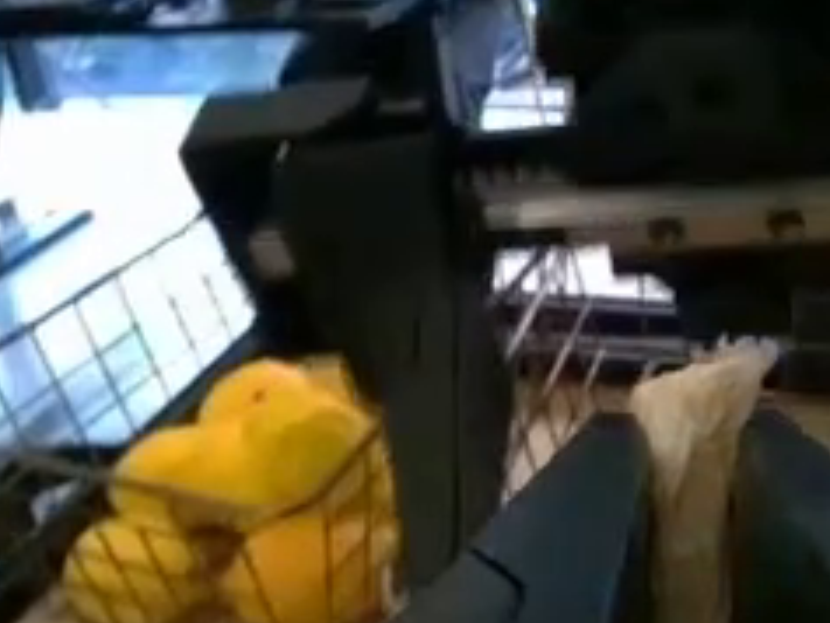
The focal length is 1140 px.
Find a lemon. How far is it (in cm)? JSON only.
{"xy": [138, 586], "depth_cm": 50.3}
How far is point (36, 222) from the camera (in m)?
3.31
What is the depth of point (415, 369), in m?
0.16
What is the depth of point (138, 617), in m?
0.50
